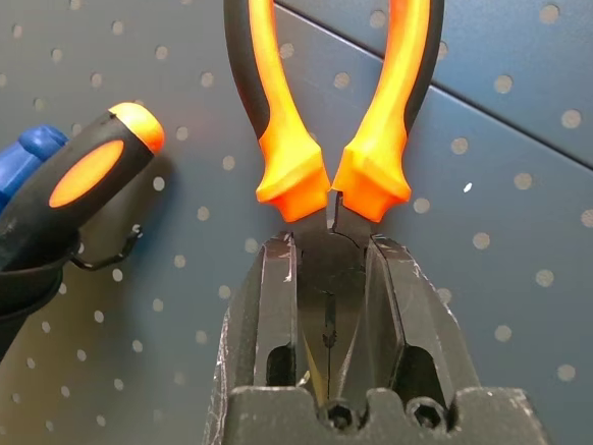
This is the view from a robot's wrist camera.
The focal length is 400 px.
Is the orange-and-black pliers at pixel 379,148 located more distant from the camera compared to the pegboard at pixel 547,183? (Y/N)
N
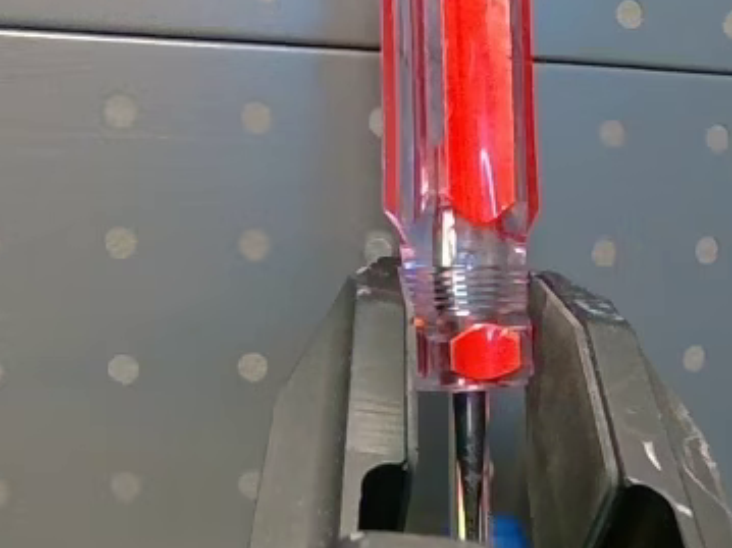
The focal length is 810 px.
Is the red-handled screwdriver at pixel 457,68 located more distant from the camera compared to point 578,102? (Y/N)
N
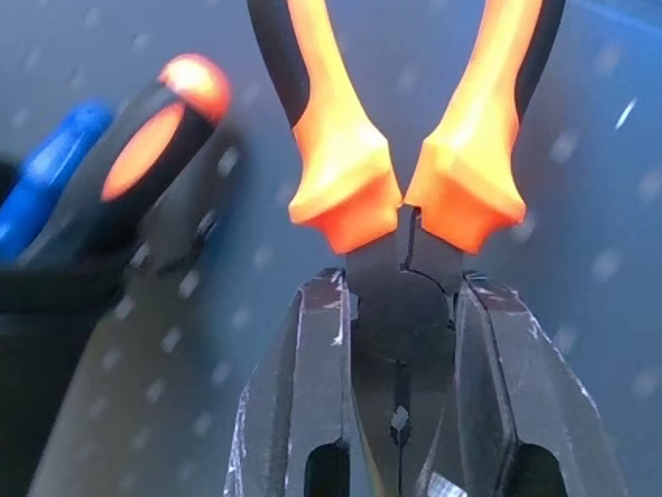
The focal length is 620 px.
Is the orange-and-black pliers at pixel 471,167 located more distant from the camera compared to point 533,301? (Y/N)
N
